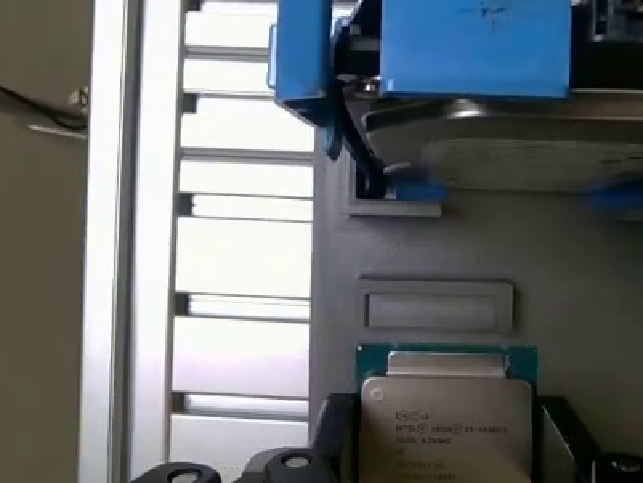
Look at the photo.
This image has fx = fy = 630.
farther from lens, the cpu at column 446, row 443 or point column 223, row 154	point column 223, row 154
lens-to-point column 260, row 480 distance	4.3 in
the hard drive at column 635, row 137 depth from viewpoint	3.9 in
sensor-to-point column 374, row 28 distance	3.6 in
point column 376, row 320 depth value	8.8 in
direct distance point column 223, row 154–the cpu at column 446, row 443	5.9 in
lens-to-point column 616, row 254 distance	8.7 in
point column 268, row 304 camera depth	9.7 in
